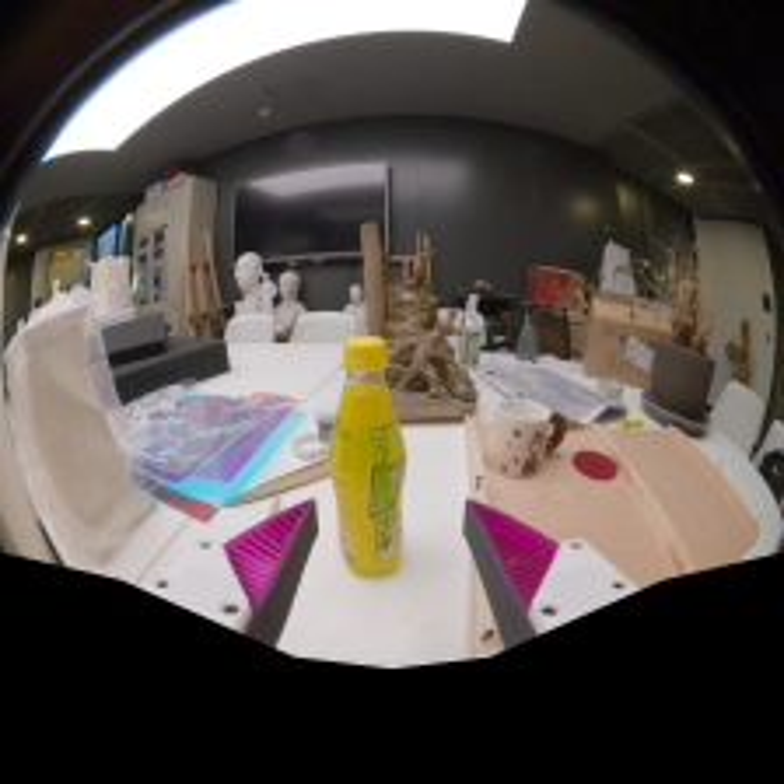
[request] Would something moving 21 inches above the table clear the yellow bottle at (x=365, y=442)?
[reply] yep
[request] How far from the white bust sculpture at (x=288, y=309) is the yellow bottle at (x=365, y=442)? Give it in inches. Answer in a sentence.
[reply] The distance is about 97.1 inches.
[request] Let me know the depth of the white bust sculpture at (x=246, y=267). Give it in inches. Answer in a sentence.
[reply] The camera is 86.6 inches from the white bust sculpture at (x=246, y=267).
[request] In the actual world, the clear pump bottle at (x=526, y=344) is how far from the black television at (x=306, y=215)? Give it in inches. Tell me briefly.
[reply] Just about 86.7 inches.
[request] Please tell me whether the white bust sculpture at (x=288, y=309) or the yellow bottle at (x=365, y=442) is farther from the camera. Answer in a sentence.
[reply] It would be the white bust sculpture.
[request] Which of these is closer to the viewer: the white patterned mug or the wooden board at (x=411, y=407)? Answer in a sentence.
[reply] That's the white patterned mug.
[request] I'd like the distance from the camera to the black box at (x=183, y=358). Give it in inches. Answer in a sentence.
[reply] That's 28.9 inches.
